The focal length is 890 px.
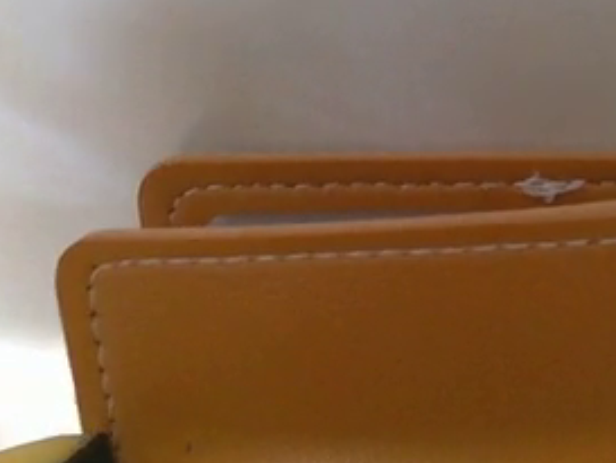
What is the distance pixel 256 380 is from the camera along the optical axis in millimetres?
91

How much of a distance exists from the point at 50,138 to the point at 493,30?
5.4 cm

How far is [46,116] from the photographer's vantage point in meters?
0.11

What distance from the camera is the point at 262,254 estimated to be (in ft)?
0.29

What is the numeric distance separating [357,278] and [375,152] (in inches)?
0.76

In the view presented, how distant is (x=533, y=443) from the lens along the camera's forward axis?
8.8 cm

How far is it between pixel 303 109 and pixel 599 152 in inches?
1.30

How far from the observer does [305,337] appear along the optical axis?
3.47 inches

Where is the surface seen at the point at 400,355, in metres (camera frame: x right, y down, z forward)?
(0.009, 0.012, 0.087)

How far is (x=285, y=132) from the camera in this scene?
0.10 m

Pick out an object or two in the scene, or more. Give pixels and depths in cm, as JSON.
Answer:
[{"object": "card holder", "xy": [465, 371], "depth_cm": 8.6}]

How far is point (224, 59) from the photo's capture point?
101 mm

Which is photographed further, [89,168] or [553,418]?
[89,168]

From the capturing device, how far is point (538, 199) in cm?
9.3

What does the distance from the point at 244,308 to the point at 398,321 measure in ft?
0.05

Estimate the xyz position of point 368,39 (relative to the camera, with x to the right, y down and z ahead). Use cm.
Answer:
(0.7, -2.1, 9.6)

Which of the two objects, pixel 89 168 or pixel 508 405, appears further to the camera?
pixel 89 168
